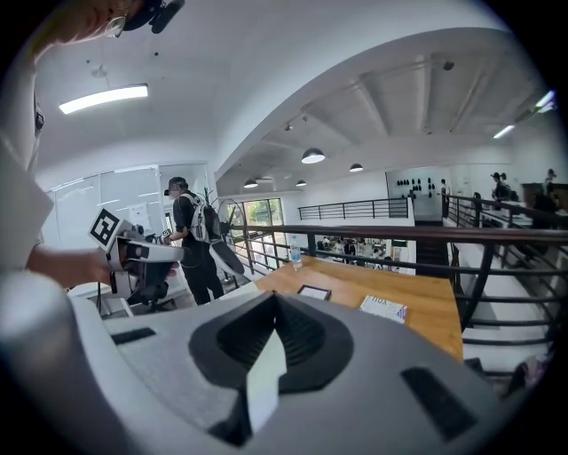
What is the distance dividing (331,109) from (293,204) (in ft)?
18.06

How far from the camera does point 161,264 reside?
0.678ft

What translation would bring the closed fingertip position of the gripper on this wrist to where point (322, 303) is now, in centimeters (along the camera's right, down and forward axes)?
(3.7, -0.2, -2.7)

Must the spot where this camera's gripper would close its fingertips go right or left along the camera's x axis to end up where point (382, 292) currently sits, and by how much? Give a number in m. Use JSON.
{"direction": "right", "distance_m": 0.487}

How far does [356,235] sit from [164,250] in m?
0.98

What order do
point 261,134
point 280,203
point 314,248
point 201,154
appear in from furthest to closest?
point 280,203
point 201,154
point 261,134
point 314,248

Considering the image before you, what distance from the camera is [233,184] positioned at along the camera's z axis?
5.07 meters

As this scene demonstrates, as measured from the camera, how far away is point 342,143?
4483 mm

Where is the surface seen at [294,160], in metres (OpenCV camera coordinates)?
(0.757, -2.992, 5.660)

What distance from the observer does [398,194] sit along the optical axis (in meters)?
4.60

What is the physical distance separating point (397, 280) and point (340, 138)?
209.84 inches

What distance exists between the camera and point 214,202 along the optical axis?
2.23 m

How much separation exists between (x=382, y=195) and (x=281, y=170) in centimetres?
467.3

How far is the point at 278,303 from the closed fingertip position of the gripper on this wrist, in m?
0.01

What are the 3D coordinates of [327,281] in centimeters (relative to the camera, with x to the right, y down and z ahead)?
(27.4, 30.1, 68.6)

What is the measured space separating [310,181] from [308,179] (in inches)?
6.79

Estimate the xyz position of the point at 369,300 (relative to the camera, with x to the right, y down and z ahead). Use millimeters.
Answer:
(365, 293, 431)

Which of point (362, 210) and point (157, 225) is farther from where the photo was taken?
point (362, 210)

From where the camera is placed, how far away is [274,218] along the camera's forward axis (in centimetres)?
754.8

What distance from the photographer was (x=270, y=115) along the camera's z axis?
1129 mm

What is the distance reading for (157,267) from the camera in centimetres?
20.7

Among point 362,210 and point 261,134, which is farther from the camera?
point 362,210

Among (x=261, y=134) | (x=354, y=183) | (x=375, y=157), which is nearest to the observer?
(x=261, y=134)

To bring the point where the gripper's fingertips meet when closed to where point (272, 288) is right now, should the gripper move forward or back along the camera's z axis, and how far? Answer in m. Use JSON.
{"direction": "forward", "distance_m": 0.606}

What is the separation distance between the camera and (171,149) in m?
1.88

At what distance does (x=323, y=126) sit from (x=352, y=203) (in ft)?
12.44

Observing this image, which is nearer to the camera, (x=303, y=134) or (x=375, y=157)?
(x=303, y=134)
